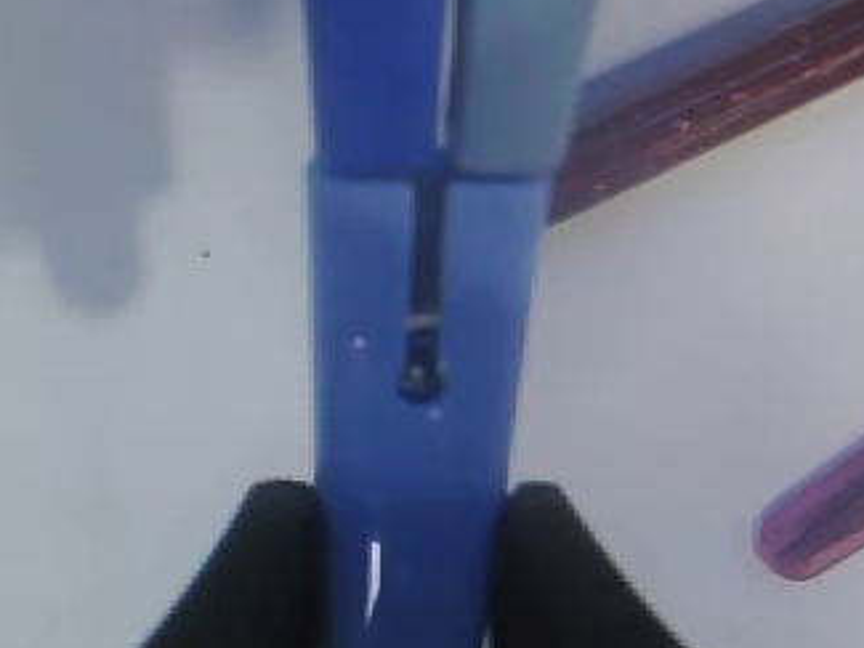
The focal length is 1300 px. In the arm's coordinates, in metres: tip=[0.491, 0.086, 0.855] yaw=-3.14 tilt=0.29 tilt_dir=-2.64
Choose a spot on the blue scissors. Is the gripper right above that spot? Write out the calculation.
Blue scissors: pixel (429, 176)
Spot straight below the gripper: (407, 576)
Error right in the image ~ -0.003 m
Error up in the image ~ 0.040 m
Image right, in the arm's axes = (cos(yaw), sin(yaw)) = (cos(-3.14), sin(-3.14)) = (-1.000, -0.002)
Image up, in the arm's axes = (-sin(yaw), cos(yaw)) = (0.002, -1.000)
Move = error right * image right + error up * image up = -0.003 * (-1.000, -0.002) + 0.040 * (0.002, -1.000) = (0.003, -0.040) m
New position = tip + move = (0.491, 0.086) + (0.003, -0.040) = (0.494, 0.046) m
Length of the move = sqrt(0.003**2 + (-0.040)**2) = 0.040 m
Lined up (within 0.02 m)? 0.040 >= 0.02, so no
